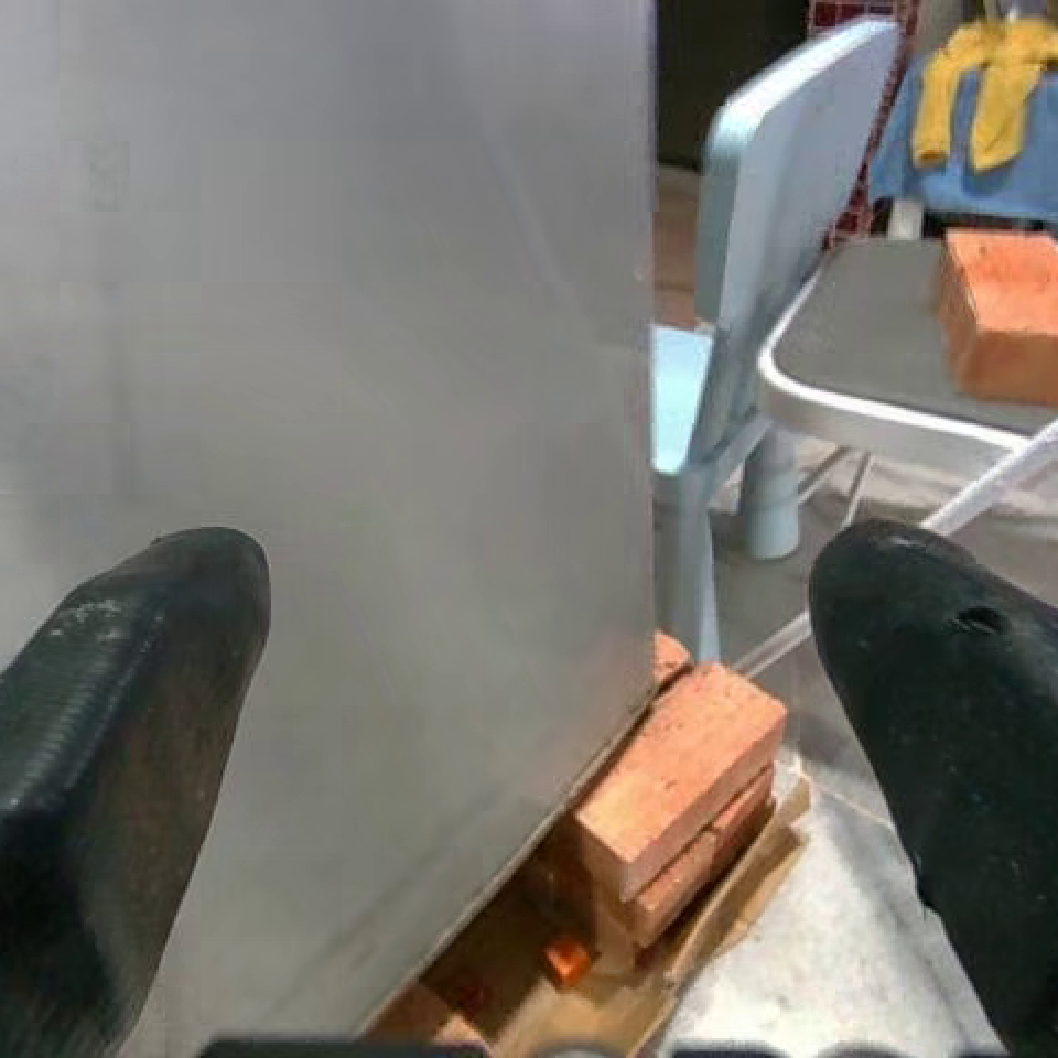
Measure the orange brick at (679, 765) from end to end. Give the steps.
Actual size ≈ 21.9 cm
Edge pixels: (583, 862), (758, 687)
Apparent size = √((758 - 583)² + (862 - 687)²) = 247 px
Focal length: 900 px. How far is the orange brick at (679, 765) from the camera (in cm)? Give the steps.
Depth = focal length · actual size / apparent size = 900 · 21.9 / 247 = 79.8 cm
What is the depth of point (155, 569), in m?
0.080
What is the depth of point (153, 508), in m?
0.325
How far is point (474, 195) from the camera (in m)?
0.397
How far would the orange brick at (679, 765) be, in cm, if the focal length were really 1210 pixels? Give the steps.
Depth = focal length · actual size / apparent size = 1210 · 21.9 / 247 = 107.3 cm
